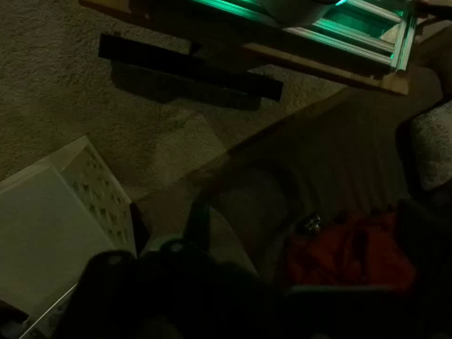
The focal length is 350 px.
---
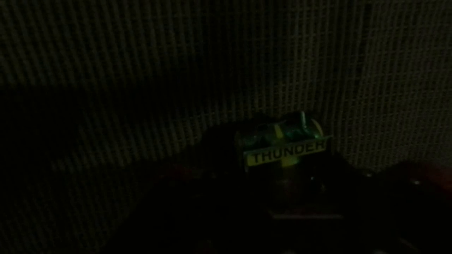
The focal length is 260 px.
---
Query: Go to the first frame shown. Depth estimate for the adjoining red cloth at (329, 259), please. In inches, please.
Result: 37.6 inches
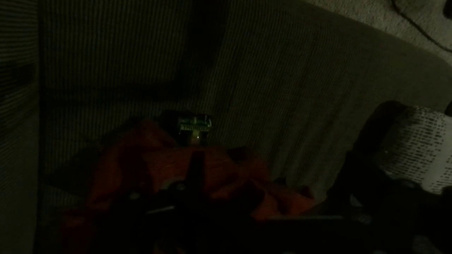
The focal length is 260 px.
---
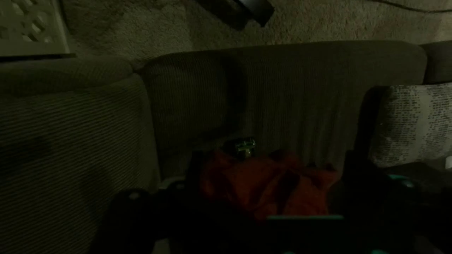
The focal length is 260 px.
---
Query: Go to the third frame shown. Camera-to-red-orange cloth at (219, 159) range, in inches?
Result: 15.8 inches
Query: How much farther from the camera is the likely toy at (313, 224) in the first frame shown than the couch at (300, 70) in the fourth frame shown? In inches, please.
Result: 13.8 inches
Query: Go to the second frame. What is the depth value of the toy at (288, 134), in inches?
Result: 6.3 inches
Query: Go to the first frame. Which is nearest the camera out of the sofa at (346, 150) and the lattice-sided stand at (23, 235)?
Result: The lattice-sided stand
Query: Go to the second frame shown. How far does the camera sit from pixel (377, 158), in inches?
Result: 7.8 inches
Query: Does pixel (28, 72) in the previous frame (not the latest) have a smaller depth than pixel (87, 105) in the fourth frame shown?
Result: Yes
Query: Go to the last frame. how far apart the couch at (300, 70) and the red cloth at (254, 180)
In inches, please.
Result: 11.7 inches
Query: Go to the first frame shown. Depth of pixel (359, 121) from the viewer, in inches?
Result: 39.5 inches
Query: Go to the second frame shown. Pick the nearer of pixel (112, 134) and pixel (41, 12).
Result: Pixel (41, 12)
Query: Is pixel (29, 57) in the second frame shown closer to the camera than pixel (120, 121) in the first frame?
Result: Yes
